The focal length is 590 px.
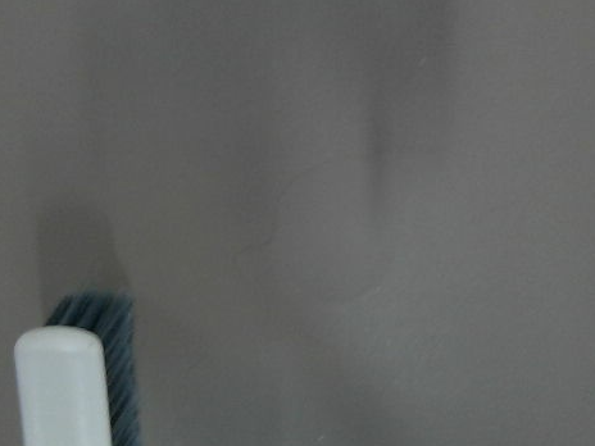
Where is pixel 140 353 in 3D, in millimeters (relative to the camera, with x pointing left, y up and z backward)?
(80, -66, -296)

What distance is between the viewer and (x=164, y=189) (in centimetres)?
27.8

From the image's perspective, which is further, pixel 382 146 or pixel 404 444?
pixel 404 444

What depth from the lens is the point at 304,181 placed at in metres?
0.277

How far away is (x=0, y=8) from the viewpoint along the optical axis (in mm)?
263

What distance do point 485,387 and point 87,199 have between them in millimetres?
215

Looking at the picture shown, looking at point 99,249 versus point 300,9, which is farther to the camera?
point 99,249

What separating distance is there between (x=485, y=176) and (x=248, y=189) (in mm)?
108

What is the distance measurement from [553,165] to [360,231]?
9.0 cm

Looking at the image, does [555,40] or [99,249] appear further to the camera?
[99,249]

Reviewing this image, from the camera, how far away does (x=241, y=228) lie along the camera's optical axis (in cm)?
28.2

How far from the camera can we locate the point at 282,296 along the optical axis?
0.289m

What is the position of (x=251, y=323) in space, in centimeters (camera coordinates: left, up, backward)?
(2.3, -5.0, -29.2)

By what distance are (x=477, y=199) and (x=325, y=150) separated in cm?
7.3

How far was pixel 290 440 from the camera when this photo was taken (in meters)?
0.304

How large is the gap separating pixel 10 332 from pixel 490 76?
0.859 ft

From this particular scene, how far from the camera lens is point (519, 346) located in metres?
0.292

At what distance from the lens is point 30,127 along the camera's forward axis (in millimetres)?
273

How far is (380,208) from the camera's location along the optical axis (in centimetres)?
27.9

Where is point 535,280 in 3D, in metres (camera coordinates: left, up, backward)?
(-0.112, -0.027, -0.285)

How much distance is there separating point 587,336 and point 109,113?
250 millimetres
